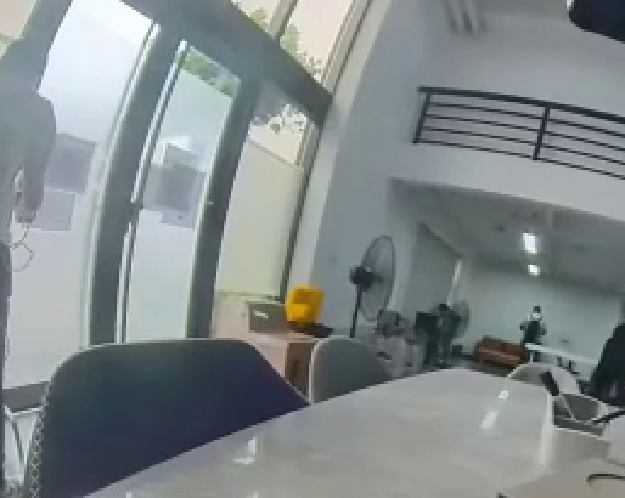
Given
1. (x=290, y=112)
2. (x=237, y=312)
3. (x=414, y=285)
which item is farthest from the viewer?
(x=414, y=285)

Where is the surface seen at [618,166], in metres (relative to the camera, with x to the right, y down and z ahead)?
(2.942, -1.140, 3.078)

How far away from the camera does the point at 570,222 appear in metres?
3.938

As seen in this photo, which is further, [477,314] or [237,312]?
[477,314]

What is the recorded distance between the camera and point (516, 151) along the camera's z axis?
3728 millimetres

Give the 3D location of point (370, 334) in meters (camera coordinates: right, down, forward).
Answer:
(0.593, 0.897, 3.982)

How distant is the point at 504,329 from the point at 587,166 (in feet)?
10.137

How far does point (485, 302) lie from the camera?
5583 mm

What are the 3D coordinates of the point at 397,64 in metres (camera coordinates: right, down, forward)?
(0.730, -1.967, 3.984)

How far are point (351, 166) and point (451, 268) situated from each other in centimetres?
314.0

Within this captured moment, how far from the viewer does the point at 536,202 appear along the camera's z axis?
3440 millimetres

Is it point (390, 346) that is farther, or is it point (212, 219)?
point (390, 346)

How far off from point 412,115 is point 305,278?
7.617 ft

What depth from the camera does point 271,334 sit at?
2791 mm

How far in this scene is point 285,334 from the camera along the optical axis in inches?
113.28

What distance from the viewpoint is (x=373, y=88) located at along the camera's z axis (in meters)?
3.775

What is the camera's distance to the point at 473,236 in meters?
5.650

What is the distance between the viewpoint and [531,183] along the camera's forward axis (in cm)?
346.5

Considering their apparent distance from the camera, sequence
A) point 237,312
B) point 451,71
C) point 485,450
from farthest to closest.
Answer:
point 451,71
point 237,312
point 485,450

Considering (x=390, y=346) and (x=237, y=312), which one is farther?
(x=390, y=346)

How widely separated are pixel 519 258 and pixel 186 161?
15.533ft

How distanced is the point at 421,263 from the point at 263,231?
9.448 feet

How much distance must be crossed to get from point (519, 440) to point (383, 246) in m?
2.762
